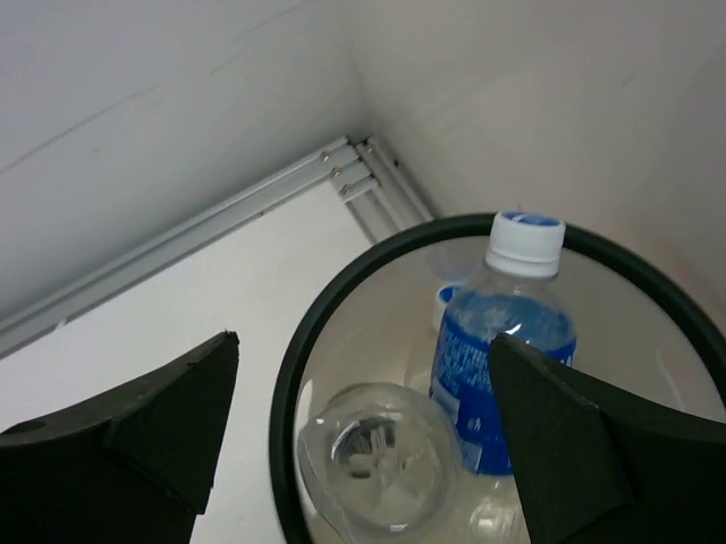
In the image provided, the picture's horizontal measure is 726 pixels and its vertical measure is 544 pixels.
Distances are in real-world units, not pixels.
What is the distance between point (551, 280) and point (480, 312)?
33 millimetres

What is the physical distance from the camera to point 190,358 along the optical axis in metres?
0.118

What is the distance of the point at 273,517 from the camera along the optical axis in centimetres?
39.9

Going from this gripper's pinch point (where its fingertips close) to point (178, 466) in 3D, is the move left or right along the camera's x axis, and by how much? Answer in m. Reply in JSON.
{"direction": "left", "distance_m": 0.041}

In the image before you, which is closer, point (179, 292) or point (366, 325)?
point (366, 325)

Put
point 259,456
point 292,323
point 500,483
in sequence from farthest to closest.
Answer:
point 292,323
point 259,456
point 500,483

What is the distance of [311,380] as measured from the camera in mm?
201

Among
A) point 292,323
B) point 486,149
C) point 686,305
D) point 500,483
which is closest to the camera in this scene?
point 686,305

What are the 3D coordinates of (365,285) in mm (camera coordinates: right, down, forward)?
(-3, 4, 219)

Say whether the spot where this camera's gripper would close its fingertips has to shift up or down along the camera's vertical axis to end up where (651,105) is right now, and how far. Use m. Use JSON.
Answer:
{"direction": "up", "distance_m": 0.100}

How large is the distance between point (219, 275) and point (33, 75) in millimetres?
239

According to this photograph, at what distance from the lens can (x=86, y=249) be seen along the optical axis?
51.5 cm

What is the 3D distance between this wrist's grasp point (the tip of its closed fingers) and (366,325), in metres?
0.080

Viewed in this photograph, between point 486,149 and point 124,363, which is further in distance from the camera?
point 124,363

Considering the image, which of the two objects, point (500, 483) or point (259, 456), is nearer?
point (500, 483)

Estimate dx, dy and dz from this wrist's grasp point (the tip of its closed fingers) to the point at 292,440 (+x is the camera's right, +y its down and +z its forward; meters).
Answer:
(-0.031, 0.047, 0.040)

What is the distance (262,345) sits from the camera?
46.2cm

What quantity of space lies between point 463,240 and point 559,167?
0.116 m

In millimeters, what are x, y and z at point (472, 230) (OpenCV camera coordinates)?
(48, -22, 214)

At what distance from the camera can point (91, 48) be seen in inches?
14.12

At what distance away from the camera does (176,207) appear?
0.530 meters

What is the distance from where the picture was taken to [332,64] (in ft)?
1.581

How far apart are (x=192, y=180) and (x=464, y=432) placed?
43.8 cm

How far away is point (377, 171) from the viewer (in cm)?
54.4

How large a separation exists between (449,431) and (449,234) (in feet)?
0.303

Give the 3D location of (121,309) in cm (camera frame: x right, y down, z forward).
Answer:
(-28.0, 3.6, 49.7)

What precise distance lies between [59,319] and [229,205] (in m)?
0.231
